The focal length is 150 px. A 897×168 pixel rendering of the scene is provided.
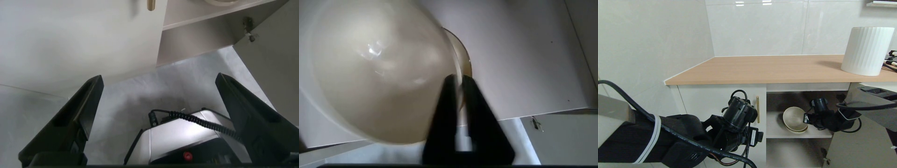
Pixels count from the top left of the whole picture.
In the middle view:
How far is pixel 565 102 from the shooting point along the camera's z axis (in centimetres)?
18.1

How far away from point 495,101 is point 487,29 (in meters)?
0.089

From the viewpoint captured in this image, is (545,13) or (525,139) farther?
(525,139)

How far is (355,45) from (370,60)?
0.072 feet

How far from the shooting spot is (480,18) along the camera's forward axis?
0.599ft

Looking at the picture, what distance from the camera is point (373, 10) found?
151 millimetres

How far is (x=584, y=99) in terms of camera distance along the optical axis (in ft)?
0.584

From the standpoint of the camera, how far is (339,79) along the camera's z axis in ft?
0.544

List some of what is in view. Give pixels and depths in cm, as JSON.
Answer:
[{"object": "held bowl", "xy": [369, 70], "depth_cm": 17.7}]

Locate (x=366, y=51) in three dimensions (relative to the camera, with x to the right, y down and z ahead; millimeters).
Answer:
(-93, -36, 173)

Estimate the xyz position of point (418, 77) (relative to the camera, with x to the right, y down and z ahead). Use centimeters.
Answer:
(-3.3, -0.8, 17.5)

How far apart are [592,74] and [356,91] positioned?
0.274m

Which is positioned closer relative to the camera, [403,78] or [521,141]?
[403,78]

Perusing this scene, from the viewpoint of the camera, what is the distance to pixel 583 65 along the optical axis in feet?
0.589

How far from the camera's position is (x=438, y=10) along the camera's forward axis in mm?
181

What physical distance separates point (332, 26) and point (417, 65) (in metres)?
0.091

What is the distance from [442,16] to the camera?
18.3 centimetres
